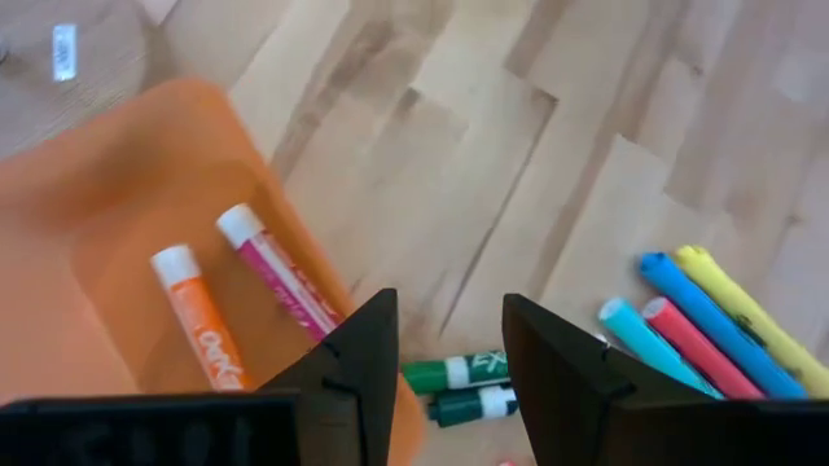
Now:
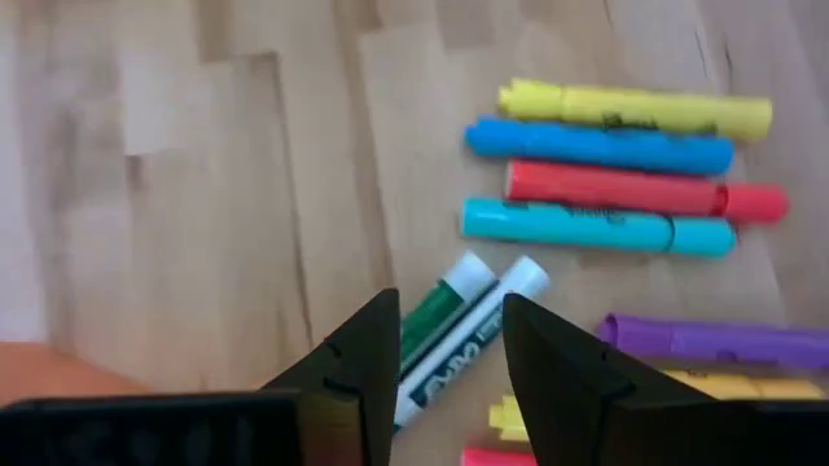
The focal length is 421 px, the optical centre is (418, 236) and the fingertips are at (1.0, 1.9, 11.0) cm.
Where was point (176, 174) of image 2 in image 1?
[435, 127]
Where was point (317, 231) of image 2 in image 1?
[505, 241]
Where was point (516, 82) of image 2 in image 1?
[702, 251]
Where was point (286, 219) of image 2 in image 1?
[491, 216]
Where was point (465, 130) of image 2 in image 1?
[644, 253]
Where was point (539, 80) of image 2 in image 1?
[713, 260]
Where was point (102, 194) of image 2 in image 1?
[373, 98]
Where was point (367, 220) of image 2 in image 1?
[542, 260]
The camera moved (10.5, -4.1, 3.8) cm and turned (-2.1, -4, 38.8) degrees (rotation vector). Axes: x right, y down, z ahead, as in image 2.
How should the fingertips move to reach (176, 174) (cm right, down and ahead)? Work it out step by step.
Same point in image 1: (435, 127)
Lens distortion: small
Without the rotation = (435, 127) rotated by (2.1, 4, -38.8) degrees = (385, 116)
Disparity in x = 385 - 176 = 209 px
Pixels from centre = 385 - 418 = -33 px
Depth = (focal length * move right - pixels from centre * move ahead) / disparity = (421 * 10.5 - (-33) * 3.8) / 209 = (4420.5 - (-125.4)) / 209 = 4545.9 / 209 = 21.8 cm
Right of the camera ~ -12.7 cm
Down from the camera ~ -3.3 cm
Offset = (right, down, depth) - fingertips = (-12.7, -3.3, 21.8) - (1.0, 1.9, 11.0) = (-13.7, -5.2, 10.8) cm
Would closing now pinch that exact spot? no
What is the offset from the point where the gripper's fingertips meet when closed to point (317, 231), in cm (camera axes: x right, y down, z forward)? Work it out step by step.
Same point in image 1: (505, 241)
Lens distortion: small
Without the rotation = (505, 241) rotated by (2.1, 4, -38.8) degrees = (513, 160)
Disparity in x = 513 - 317 = 196 px
Pixels from centre = 513 - 418 = 95 px
Depth = (focal length * move right - pixels from centre * move ahead) / disparity = (421 * 10.5 - 95 * 3.8) / 196 = (4420.5 - 361) / 196 = 4059.5 / 196 = 20.7 cm
Right of the camera = (x - centre x) * depth / focal length = (317 - 418) * 20.7 / 421 = -5.0 cm
Down from the camera = (y - centre y) * depth / focal length = (231 - 236) * 20.7 / 421 = -0.2 cm
Offset = (right, down, depth) - fingertips = (-5.0, -0.2, 20.7) - (1.0, 1.9, 11.0) = (-6.0, -2.1, 9.7) cm
Would closing now pinch that exact spot? no
